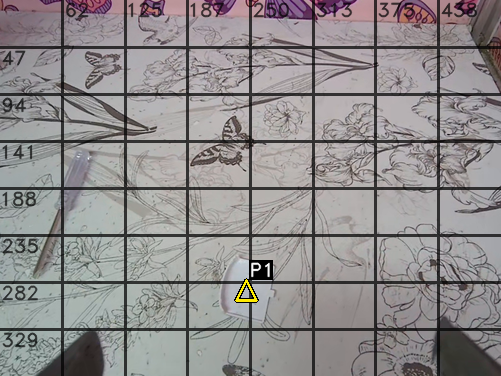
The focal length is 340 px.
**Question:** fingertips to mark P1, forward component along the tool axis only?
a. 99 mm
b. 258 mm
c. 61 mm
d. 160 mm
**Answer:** d

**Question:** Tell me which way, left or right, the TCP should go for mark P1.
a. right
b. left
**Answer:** b

